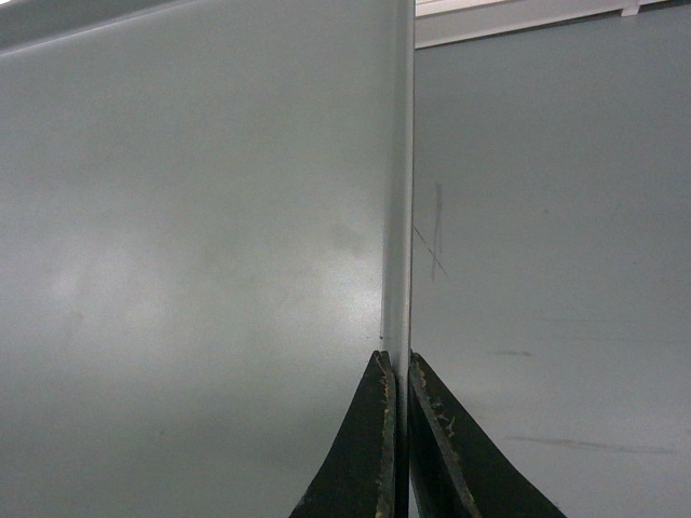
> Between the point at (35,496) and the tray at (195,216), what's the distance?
About 0.093m
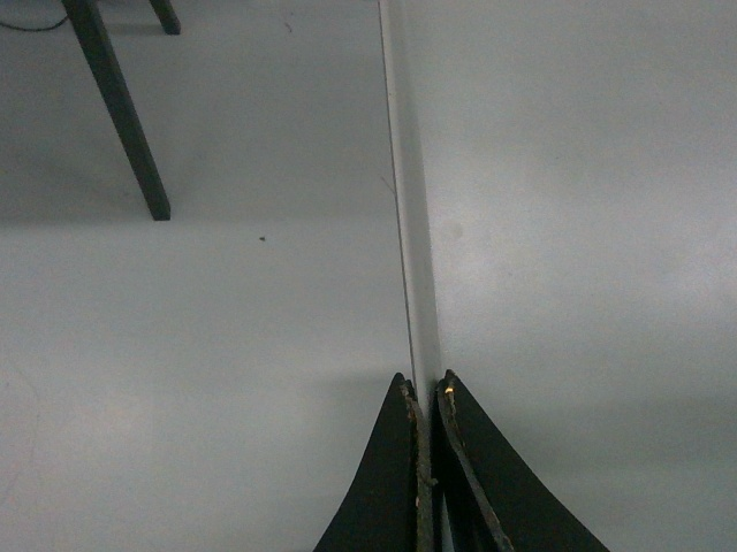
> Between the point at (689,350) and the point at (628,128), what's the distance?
About 0.064m
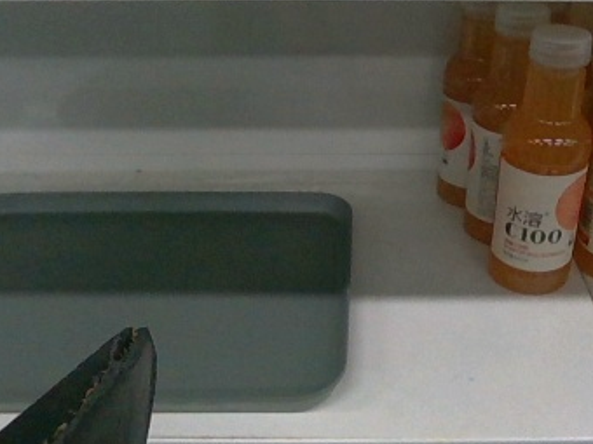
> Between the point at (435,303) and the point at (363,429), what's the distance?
About 0.131m
